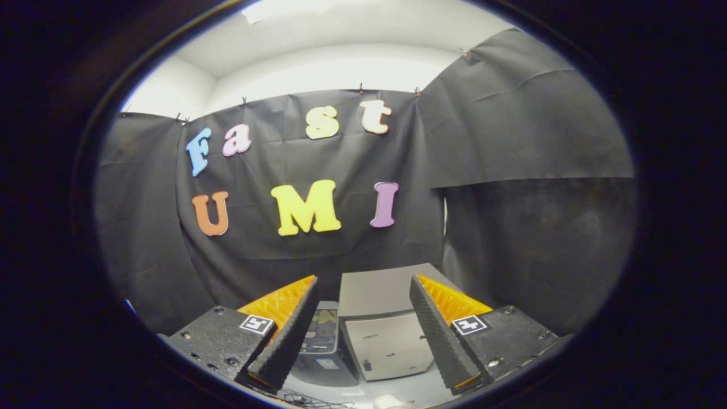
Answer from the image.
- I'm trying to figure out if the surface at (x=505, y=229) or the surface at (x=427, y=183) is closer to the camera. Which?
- The surface at (x=505, y=229).
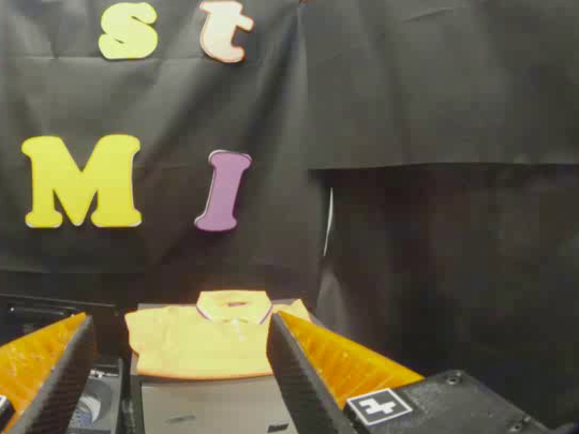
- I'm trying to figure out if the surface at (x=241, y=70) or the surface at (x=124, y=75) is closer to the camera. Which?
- The surface at (x=124, y=75).
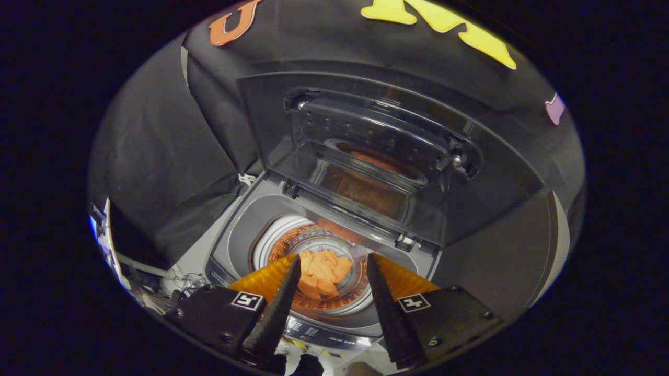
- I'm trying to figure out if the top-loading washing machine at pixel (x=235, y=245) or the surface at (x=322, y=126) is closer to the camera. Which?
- The surface at (x=322, y=126).
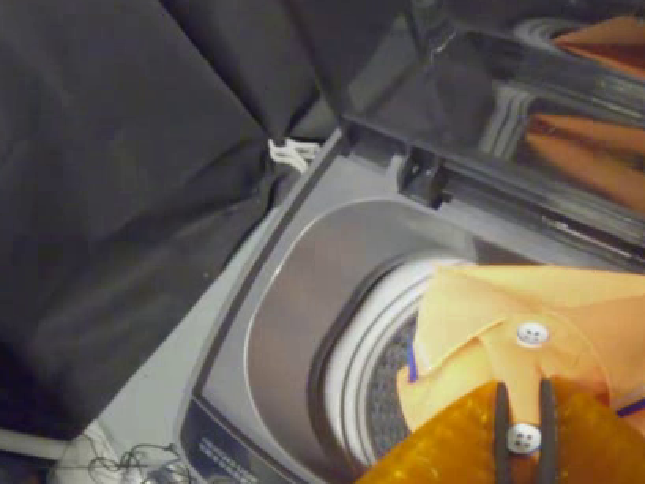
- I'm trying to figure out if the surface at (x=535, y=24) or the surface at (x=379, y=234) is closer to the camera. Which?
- The surface at (x=535, y=24).
